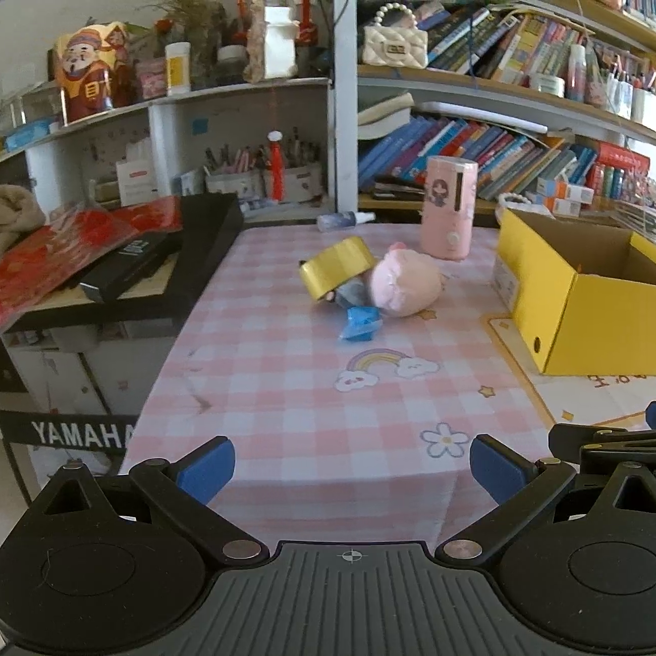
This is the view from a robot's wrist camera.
1. Is the gold tape roll located at (x=347, y=258)'s width under 0.067 m?
Yes.
2. How long is it, the gold tape roll located at (x=347, y=258) in m?
About 0.085 m.
3. Say the depth of the gold tape roll located at (x=347, y=258). Use m.
About 0.420 m from the camera.
4. Not the pixel distance, the real one: how far is the pink humidifier located at (x=448, y=206) from the gold tape roll located at (x=347, y=258) in m?
I get 0.232 m.
5. Find the distance between the pink humidifier located at (x=448, y=206) and the camera. Use m.
Approximately 0.546 m.
